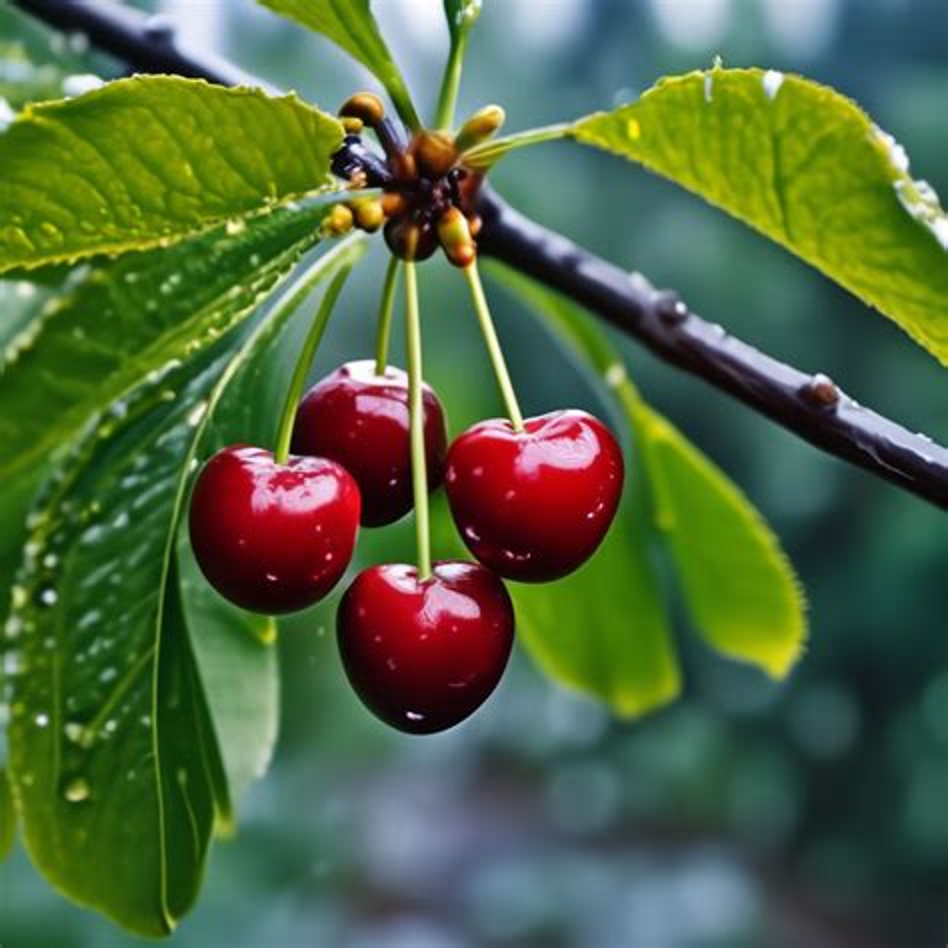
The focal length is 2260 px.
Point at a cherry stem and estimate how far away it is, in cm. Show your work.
Location: (417, 417)
Endpoints: (409, 261), (421, 581)
Size in pixels = √((421 − 409)² + (581 − 261)²) = 320 px
True size ≈ 4.2 cm
Depth = focal length × true size / size in pixels = 2260 × 4.2 / 320 = 29.7 cm
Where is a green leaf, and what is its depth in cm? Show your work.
Location: (113, 675)
Endpoints: (113, 915), (145, 387)
Size in pixels = √((145 − 113)² + (915 − 387)²) = 529 px
True size ≈ 7.6 cm
Depth = focal length × true size / size in pixels = 2260 × 7.6 / 529 = 32.5 cm
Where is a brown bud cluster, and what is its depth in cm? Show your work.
Location: (413, 183)
Endpoints: (341, 109), (477, 251)
Size in pixels = √((477 − 341)² + (251 − 109)²) = 197 px
True size ≈ 2.6 cm
Depth = focal length × true size / size in pixels = 2260 × 2.6 / 197 = 29.8 cm
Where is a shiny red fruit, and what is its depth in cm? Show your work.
Location: (535, 493)
Endpoints: (459, 527), (621, 455)
Size in pixels = √((621 − 459)² + (527 − 455)²) = 177 px
True size ≈ 2.3 cm
Depth = focal length × true size / size in pixels = 2260 × 2.3 / 177 = 29.4 cm
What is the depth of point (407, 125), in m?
0.301
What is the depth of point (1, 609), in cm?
33.8
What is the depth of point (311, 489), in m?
0.288
